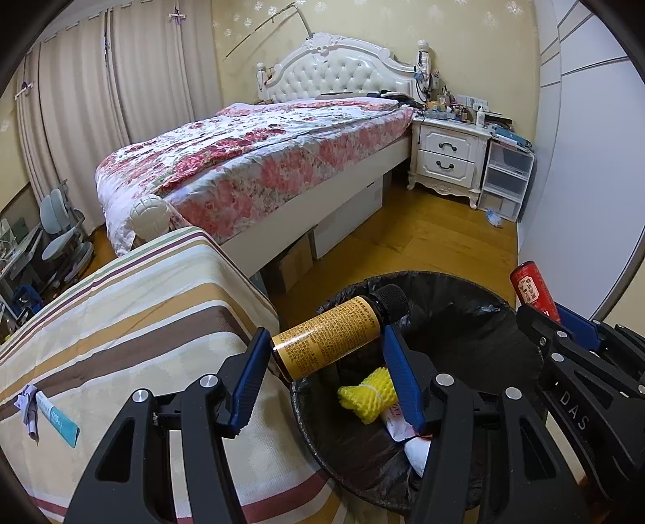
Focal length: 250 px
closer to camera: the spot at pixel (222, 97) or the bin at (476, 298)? The bin at (476, 298)
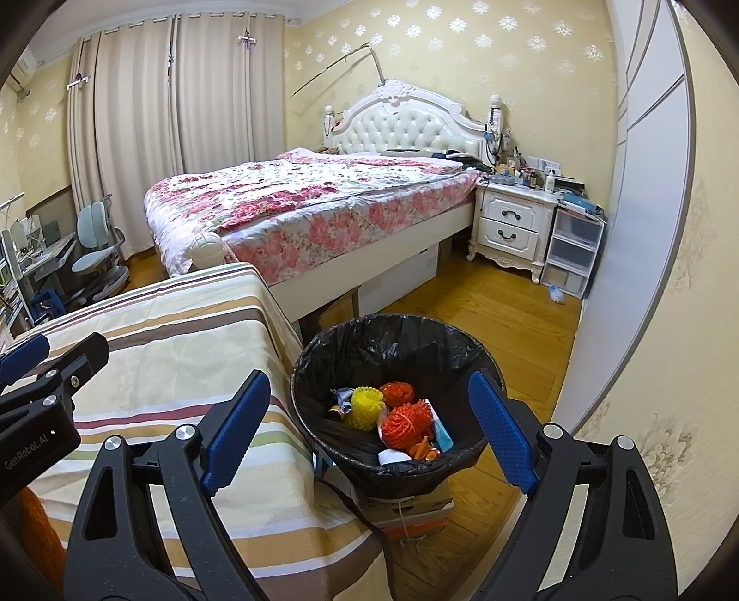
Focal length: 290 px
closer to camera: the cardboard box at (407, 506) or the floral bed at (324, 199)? The cardboard box
